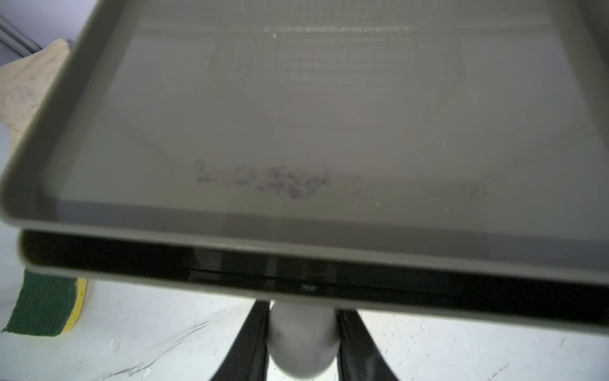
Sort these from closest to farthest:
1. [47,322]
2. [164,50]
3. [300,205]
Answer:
[300,205] < [164,50] < [47,322]

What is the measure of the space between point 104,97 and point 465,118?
13.1cm

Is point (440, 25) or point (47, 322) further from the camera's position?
point (47, 322)

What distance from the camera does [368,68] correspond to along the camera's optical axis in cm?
7.8

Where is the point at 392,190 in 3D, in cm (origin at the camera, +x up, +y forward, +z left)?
(-0.1, 6.2, -2.7)

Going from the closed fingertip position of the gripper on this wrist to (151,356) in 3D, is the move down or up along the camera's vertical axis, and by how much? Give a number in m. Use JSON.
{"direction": "down", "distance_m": 0.128}

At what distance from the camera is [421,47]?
7.9cm

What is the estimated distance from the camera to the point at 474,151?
6.5cm

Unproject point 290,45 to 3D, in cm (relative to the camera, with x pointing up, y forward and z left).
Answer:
(5.2, 8.4, 0.4)

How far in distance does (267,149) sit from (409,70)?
0.06 meters

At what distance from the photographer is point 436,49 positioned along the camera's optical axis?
0.256 ft

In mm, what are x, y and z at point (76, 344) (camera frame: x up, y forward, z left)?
(-173, 249, 262)

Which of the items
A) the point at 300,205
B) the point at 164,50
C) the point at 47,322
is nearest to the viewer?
the point at 300,205

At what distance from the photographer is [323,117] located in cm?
7.3

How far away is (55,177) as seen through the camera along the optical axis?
7.3 cm

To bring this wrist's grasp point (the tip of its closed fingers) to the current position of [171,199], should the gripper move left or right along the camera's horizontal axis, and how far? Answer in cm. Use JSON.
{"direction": "left", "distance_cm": 4.1}

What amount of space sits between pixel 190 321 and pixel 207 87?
26.3 centimetres

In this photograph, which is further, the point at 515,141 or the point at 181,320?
the point at 181,320

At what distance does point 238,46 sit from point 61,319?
1.142 feet

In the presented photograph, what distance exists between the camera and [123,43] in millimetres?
93

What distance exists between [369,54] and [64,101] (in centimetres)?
11.5

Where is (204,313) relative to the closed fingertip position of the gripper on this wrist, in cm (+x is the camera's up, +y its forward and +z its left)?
(-8.8, 15.4, 11.3)

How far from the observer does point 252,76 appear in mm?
81

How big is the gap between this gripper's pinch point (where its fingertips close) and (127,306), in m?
0.28

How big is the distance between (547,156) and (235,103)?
102 mm

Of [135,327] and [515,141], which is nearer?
[515,141]

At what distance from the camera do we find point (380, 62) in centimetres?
7.9
